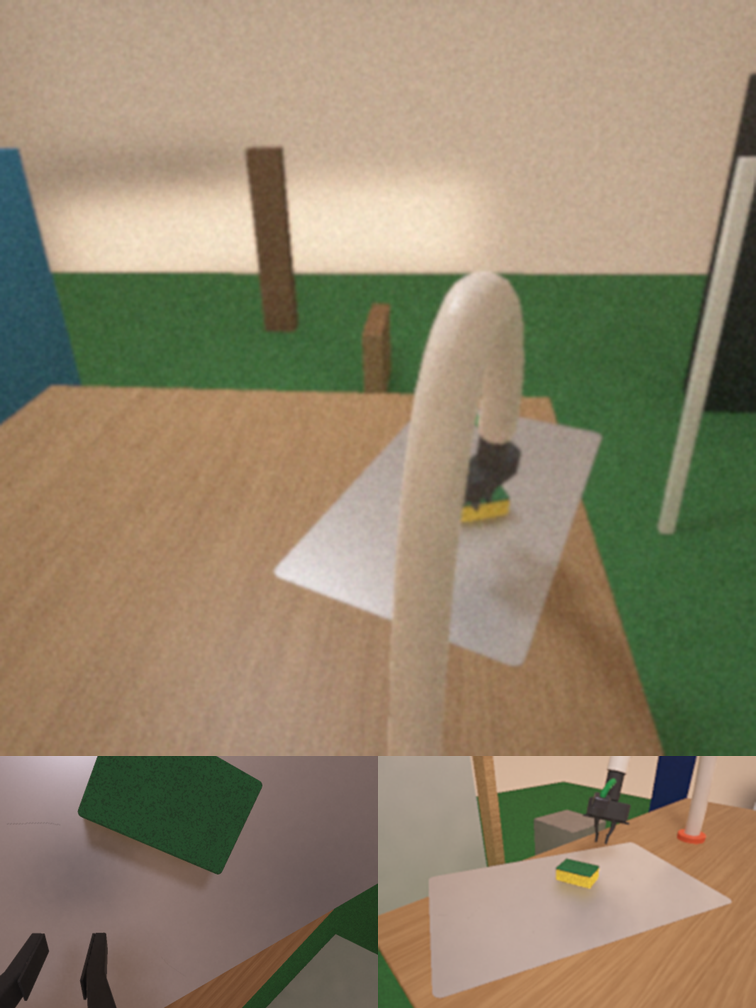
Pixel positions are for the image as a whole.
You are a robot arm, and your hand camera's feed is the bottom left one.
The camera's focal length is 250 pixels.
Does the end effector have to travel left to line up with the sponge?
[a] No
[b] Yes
[a] No

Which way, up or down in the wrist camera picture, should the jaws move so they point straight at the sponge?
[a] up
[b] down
[a] up

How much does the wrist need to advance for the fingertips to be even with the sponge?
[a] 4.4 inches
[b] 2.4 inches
[b] 2.4 inches

